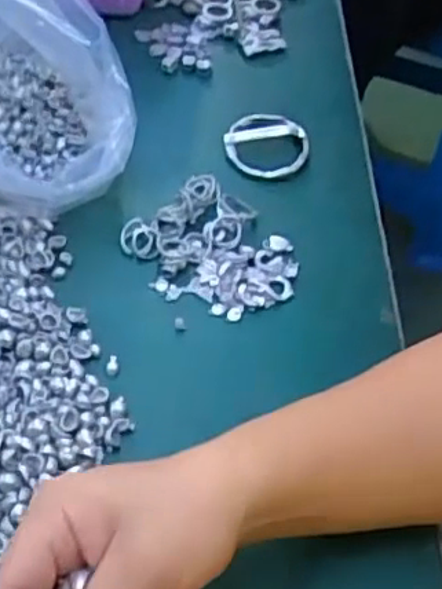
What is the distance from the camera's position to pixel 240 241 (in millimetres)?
499

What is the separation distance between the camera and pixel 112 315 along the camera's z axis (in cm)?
46.1

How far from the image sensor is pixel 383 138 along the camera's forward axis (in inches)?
64.06

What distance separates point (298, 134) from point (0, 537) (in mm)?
340

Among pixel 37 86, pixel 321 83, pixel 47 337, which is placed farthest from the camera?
pixel 321 83

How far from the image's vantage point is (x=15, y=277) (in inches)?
18.25

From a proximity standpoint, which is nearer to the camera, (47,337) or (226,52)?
(47,337)

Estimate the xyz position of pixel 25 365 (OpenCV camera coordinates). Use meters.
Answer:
(-0.108, 0.039, 0.425)

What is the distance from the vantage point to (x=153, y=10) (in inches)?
25.88

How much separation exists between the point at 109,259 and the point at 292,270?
116 mm

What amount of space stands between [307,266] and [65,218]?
0.520 feet

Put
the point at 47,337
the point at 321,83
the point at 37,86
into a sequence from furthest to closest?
1. the point at 321,83
2. the point at 37,86
3. the point at 47,337

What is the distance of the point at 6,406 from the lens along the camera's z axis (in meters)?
0.406

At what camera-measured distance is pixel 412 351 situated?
14.82 inches

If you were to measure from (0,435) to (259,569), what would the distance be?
145 mm

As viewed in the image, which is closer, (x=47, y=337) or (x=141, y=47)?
(x=47, y=337)

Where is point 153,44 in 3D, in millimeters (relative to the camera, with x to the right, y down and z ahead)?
(-54, -196, 630)

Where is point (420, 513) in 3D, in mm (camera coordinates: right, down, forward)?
(92, 102, 358)

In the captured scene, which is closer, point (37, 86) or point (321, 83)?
point (37, 86)

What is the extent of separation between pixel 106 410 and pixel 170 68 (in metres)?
0.311

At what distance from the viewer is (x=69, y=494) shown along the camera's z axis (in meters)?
0.286

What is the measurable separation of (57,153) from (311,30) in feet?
0.840

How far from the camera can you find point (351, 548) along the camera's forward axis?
1.222ft
